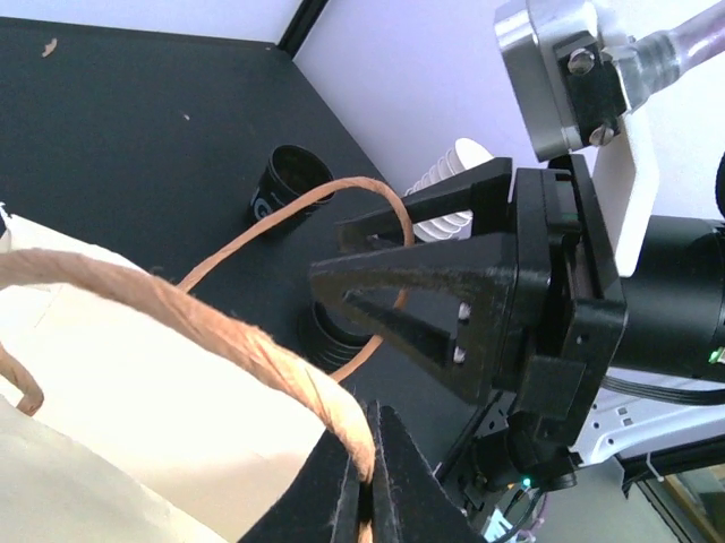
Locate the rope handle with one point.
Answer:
(227, 328)

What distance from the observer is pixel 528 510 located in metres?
0.579

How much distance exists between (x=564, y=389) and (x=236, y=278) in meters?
0.427

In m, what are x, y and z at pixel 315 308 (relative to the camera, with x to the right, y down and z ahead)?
(-0.054, 0.037, 0.496)

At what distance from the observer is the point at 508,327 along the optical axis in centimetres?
13.7

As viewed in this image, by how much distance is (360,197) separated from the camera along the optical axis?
73.7 cm

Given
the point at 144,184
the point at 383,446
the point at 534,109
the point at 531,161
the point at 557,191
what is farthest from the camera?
the point at 531,161

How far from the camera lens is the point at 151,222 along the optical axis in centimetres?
47.8

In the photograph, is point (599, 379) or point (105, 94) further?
point (105, 94)

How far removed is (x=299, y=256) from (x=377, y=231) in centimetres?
40.0

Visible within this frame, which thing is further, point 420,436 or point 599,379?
point 420,436

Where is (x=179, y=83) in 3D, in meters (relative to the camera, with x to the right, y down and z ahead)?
(-0.260, -0.271, 0.621)

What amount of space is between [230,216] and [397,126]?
0.417 m

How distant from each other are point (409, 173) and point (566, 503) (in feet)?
1.985

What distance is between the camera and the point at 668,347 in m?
0.141

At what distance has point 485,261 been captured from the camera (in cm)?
13.0

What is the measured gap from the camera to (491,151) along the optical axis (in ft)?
2.467

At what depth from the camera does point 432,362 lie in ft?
0.535
